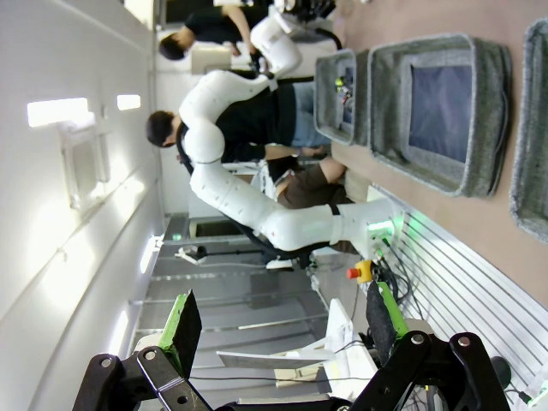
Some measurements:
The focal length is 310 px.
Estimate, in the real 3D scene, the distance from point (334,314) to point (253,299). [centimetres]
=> about 316.7 centimetres
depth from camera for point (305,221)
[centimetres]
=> about 88.0 centimetres
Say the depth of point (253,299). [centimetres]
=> about 420.7 centimetres
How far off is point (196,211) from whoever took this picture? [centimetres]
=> about 558.4 centimetres
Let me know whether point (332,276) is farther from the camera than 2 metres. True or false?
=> true
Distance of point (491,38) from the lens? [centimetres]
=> about 31.7 centimetres
